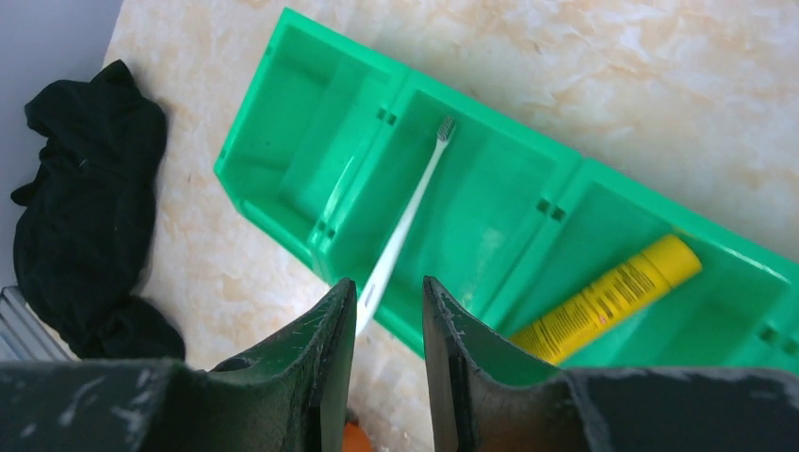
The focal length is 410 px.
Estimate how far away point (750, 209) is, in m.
0.26
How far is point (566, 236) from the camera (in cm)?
29.5
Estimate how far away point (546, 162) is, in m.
0.23
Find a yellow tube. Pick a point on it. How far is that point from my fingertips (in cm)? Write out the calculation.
Where the fingertips would meet: at (388, 285), depth ≈ 14.9 cm
Yellow tube: at (659, 268), depth ≈ 25.0 cm
Forward = object depth − fingertip depth = 25.0 − 14.9 = 10.1 cm
Right of the fingertips ≈ 16.4 cm
Down from the fingertips ≈ 0.4 cm
Total distance = √(forward² + right² + down²) = √(10.1² + 16.4² + 0.4²) = 19.3 cm
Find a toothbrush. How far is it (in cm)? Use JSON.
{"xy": [383, 267], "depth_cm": 30.7}
